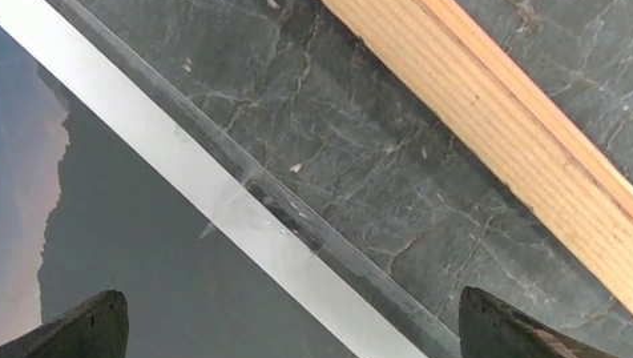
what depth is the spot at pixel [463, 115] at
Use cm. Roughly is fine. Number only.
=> 15
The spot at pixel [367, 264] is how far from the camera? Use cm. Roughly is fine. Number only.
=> 17
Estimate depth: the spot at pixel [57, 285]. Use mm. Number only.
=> 196
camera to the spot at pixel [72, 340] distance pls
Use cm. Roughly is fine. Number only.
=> 11
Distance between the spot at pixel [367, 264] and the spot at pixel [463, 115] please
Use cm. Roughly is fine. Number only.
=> 5
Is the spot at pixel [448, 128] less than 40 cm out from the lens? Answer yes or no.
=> Yes.
